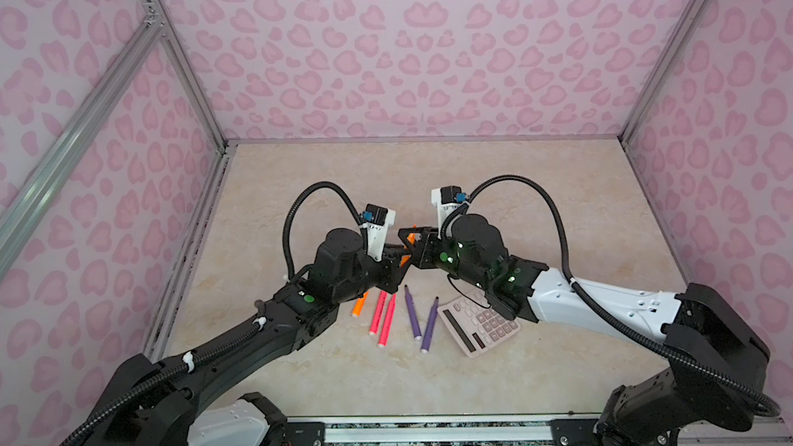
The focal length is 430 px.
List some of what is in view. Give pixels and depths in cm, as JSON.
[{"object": "aluminium base rail", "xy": [574, 438], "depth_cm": 75.4}]
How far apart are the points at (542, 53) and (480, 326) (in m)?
0.672
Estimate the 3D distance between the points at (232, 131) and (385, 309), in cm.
70.9
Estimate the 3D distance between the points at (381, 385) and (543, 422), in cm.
30.6
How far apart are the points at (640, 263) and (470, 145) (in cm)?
51.8
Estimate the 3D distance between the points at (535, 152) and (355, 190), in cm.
51.9
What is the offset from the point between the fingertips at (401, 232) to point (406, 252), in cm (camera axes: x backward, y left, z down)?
3.5, -0.9, 3.3
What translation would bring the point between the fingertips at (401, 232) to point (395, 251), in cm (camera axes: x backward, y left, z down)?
7.3, 1.1, 2.4
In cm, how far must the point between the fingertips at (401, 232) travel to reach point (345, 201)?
16.0
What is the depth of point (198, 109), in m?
1.145
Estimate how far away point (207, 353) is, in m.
0.483
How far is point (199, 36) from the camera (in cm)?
101.1
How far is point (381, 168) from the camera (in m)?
1.173
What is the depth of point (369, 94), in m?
1.147
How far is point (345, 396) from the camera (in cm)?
80.7
